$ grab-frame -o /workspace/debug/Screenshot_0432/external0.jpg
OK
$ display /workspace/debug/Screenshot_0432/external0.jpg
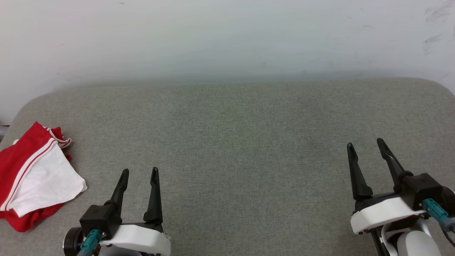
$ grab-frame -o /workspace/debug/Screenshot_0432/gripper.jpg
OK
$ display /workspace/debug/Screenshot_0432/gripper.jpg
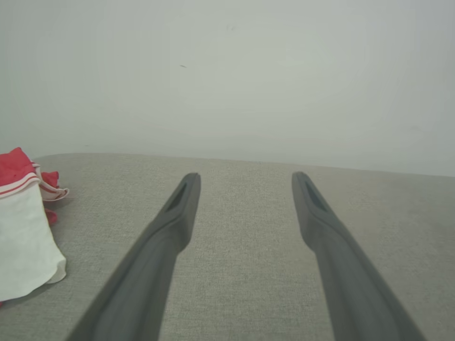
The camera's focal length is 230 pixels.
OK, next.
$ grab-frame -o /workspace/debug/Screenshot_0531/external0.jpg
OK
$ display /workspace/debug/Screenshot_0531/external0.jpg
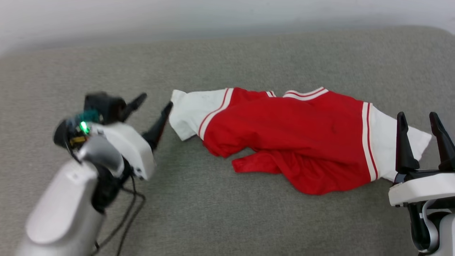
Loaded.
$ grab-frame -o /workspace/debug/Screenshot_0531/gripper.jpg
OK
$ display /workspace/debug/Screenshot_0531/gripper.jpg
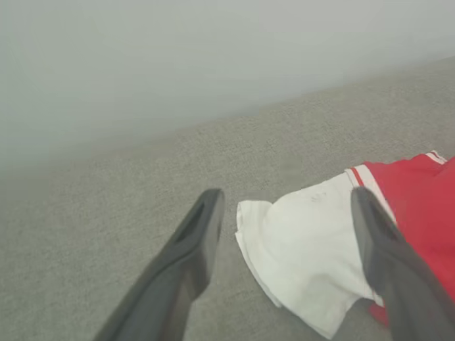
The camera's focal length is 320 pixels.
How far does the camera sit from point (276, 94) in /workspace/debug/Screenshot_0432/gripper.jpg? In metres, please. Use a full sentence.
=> The distance between the lens and point (276, 94) in /workspace/debug/Screenshot_0432/gripper.jpg is 0.573 m.
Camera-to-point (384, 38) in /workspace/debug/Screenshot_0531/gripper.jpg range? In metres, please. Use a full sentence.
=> The scene depth at point (384, 38) in /workspace/debug/Screenshot_0531/gripper.jpg is 0.530 m.
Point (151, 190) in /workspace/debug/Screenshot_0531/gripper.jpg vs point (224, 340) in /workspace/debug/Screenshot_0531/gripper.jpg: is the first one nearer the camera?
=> No
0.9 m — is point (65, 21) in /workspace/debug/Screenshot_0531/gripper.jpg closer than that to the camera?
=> Yes
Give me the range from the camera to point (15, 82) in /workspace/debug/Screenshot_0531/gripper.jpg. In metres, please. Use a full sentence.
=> Looking through the camera, point (15, 82) in /workspace/debug/Screenshot_0531/gripper.jpg is about 0.432 m away.
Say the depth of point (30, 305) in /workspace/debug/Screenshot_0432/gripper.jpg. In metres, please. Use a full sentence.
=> Point (30, 305) in /workspace/debug/Screenshot_0432/gripper.jpg has a depth from the camera of 0.219 m.
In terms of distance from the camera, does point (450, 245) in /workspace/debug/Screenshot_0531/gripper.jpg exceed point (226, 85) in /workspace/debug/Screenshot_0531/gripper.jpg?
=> No
